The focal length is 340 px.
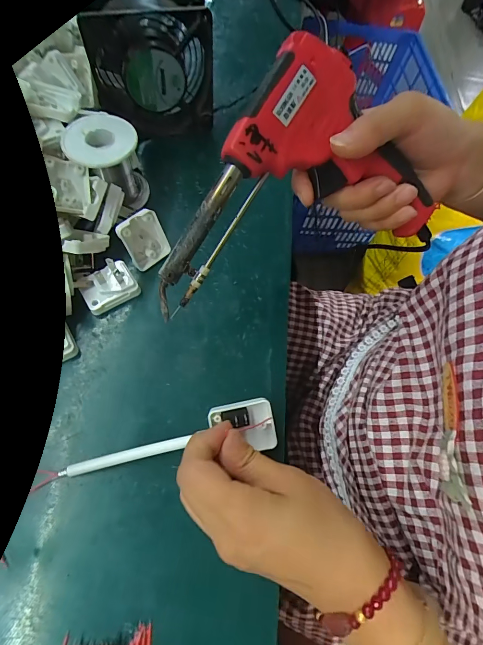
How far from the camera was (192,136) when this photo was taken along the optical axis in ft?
1.310

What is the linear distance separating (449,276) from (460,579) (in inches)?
6.79

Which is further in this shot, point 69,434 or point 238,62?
point 238,62

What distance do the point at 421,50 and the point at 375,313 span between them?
1205mm

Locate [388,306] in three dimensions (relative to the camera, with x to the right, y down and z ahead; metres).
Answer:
(0.190, -0.020, 0.436)

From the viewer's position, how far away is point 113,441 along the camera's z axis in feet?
0.851

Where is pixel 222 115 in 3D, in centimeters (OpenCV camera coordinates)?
(-2.4, -25.3, 41.5)

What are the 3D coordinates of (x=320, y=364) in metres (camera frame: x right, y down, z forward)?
(0.094, 0.050, 0.405)

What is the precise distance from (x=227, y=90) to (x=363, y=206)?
1.064ft

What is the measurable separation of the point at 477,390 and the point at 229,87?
1.535 ft

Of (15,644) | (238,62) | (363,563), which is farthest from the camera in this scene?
(238,62)

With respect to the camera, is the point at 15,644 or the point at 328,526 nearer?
the point at 328,526

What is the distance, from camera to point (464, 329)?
0.630ft

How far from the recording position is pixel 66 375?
27.9 centimetres

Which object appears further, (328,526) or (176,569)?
(176,569)

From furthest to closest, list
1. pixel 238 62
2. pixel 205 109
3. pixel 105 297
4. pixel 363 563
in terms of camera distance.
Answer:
pixel 238 62 > pixel 205 109 > pixel 105 297 > pixel 363 563

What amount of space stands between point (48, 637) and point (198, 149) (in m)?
0.444

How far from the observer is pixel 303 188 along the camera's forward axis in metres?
0.230

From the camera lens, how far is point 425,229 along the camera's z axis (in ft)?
0.850

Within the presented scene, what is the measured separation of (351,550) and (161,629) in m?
0.135

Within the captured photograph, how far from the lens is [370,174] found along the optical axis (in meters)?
0.231

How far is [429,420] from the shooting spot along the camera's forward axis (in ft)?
0.790

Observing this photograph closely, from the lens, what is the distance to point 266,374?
0.293 m
